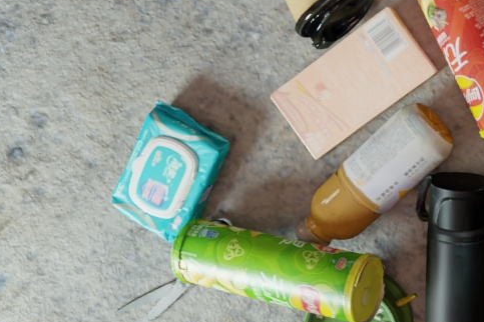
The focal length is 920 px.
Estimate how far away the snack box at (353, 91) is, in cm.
95.0
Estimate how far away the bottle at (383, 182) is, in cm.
94.1
